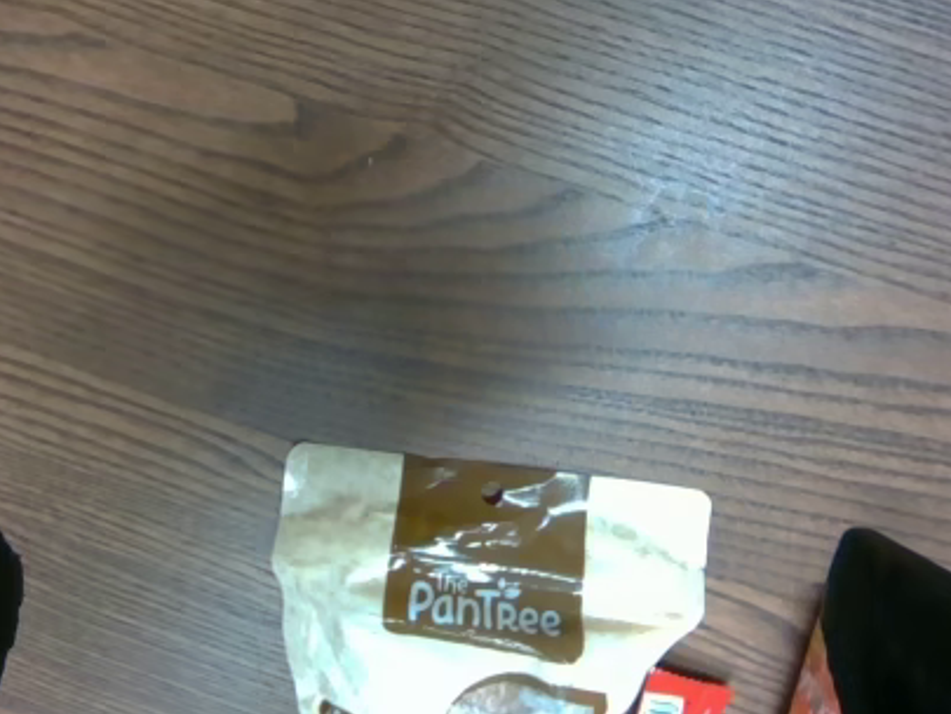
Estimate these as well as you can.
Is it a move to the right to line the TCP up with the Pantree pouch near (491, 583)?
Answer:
yes
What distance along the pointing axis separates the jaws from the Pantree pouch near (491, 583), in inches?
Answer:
5.1
